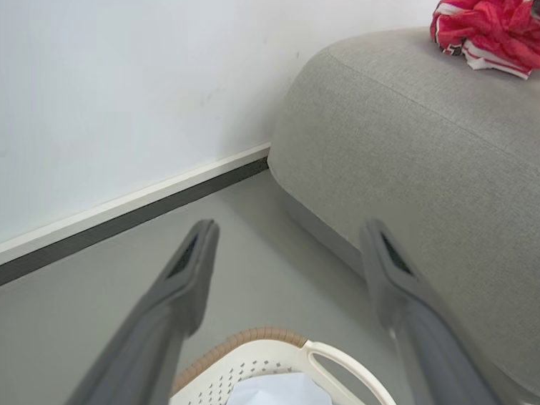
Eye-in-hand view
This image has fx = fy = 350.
What's the camera's distance to the large grey upholstered seat at x=502, y=179 in m? Digits only. 0.361
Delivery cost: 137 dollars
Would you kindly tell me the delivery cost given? 137 dollars
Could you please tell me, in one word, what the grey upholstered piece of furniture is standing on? Floor
Where along the depth axis is the spot at pixel x=161, y=179, counting from the camera in m? Digits only. 0.601
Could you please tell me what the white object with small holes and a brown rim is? It is a basket.
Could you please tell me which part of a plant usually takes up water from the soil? The roots
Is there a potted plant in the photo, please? No, there isn't.
